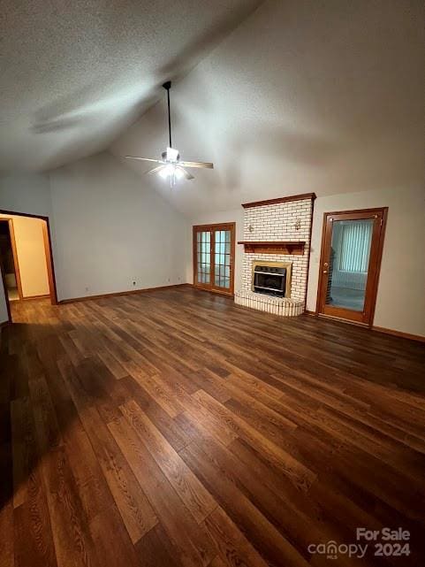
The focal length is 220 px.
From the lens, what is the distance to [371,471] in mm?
1514

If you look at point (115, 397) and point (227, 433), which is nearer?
point (227, 433)

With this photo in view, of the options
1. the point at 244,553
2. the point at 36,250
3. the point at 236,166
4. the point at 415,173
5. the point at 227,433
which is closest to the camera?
the point at 244,553

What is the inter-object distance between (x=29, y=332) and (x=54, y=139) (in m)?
3.04

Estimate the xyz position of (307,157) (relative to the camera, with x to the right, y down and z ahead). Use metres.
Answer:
(1.53, -2.04, 3.63)

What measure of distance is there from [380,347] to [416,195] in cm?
237

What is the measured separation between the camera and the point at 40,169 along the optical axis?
14.7ft

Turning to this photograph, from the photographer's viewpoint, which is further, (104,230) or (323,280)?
(104,230)

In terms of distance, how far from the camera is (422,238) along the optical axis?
3424 millimetres

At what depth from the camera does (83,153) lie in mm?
4773

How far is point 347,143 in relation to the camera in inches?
124

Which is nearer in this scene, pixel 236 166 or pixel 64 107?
pixel 64 107

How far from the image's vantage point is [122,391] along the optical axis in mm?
2307

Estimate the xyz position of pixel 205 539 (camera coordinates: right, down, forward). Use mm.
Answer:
(-36, 1299, 1144)

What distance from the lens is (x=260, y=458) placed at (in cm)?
158

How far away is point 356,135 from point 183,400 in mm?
3867

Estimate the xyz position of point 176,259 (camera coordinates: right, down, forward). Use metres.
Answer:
(-1.23, -0.81, 7.61)

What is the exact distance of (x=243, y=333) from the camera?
3773 mm

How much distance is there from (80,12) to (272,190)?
4.07 meters

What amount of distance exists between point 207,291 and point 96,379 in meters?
4.87

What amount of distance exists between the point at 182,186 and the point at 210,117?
248 centimetres

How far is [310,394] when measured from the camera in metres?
2.28

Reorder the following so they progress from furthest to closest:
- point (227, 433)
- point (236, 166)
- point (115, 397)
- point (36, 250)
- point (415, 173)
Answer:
point (36, 250) > point (236, 166) > point (415, 173) > point (115, 397) > point (227, 433)
